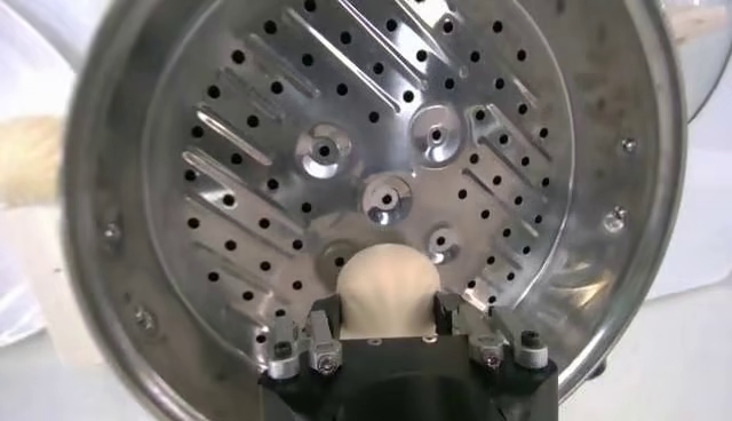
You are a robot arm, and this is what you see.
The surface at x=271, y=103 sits 20.7 cm from the camera.
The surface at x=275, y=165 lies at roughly 21.7 cm from the camera.
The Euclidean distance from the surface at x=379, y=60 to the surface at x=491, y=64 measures 7.3 cm.
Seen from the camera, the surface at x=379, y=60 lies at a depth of 21.5 cm.
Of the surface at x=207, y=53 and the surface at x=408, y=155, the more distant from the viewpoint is the surface at x=408, y=155.
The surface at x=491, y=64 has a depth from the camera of 23.4 cm.
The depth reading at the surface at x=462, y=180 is 25.1 cm.
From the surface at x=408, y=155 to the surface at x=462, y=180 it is 4.3 cm.
